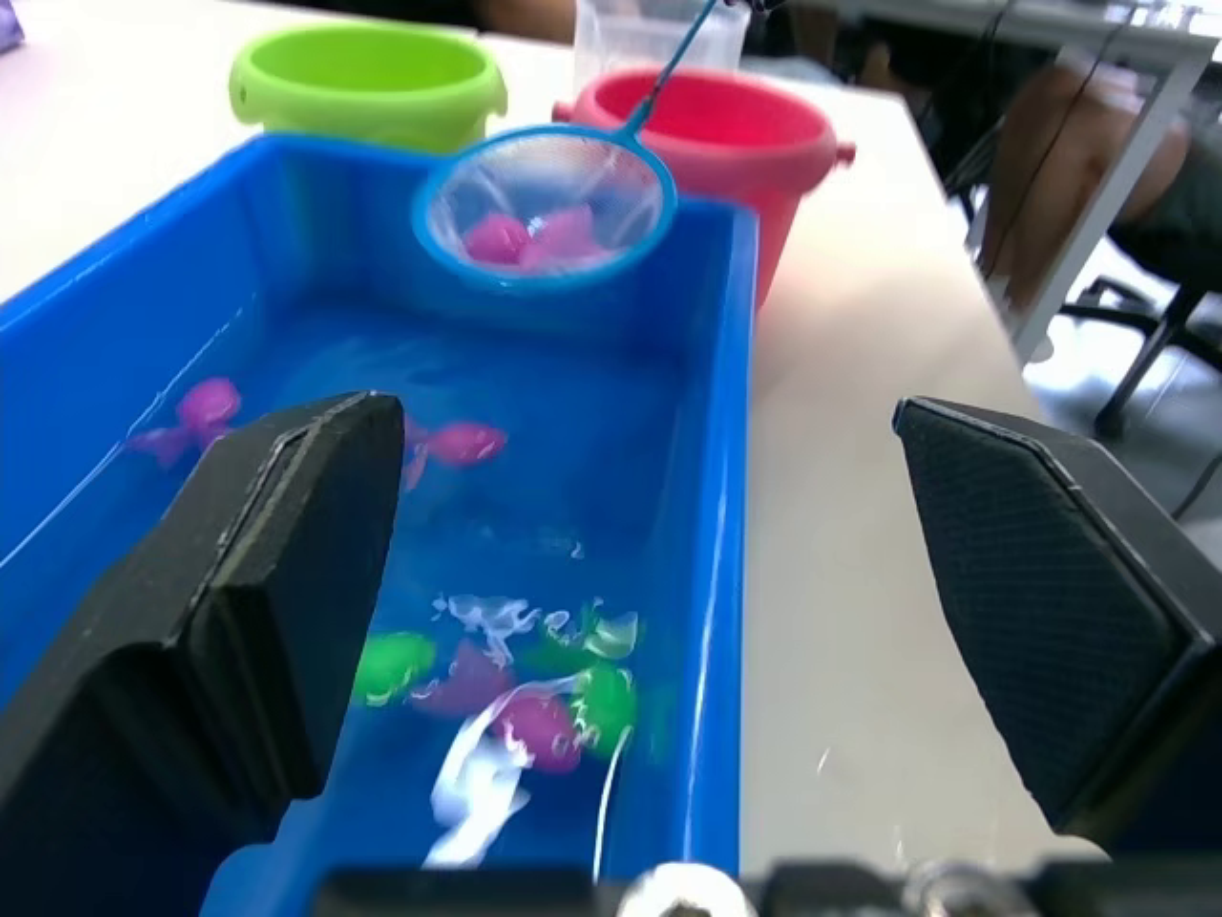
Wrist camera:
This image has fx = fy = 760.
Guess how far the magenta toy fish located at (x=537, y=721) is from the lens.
0.168 meters.

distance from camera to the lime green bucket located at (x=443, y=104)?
0.287 meters.

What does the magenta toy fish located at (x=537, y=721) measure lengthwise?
0.020 meters.

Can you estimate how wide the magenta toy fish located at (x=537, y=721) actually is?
0.013 meters.

